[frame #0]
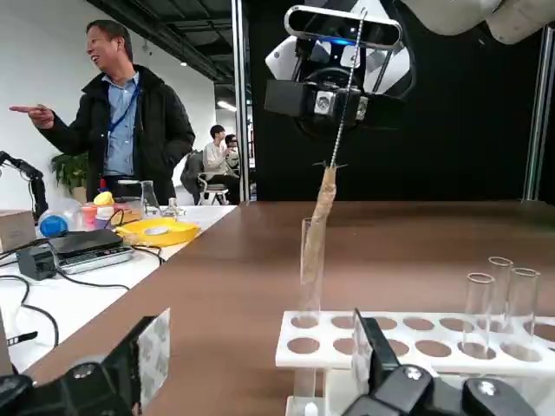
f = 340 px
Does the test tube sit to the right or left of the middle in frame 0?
right

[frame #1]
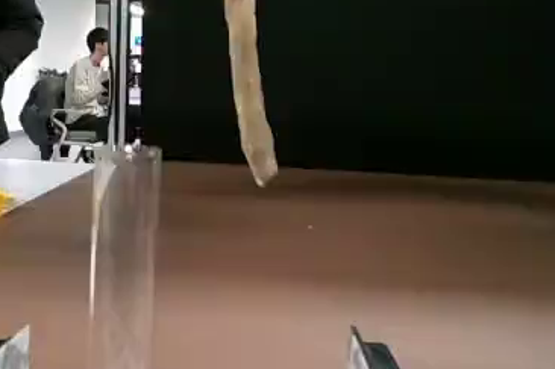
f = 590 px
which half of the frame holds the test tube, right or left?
left

